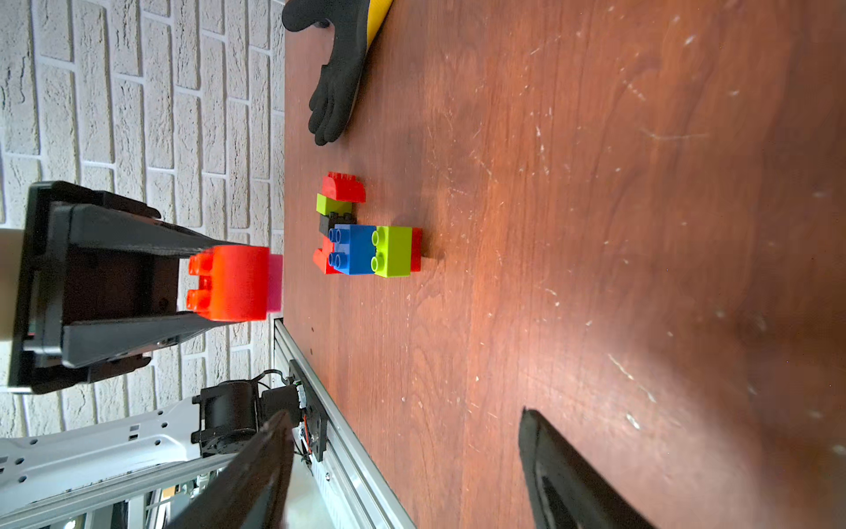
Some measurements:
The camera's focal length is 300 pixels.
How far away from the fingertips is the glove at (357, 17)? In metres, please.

0.318 metres.

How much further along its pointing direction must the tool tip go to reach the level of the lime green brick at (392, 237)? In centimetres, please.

11.5 centimetres.

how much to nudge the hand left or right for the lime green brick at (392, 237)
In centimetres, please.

Left 1.2 centimetres.

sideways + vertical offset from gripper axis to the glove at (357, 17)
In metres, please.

Left 0.050 metres, up 0.152 metres.

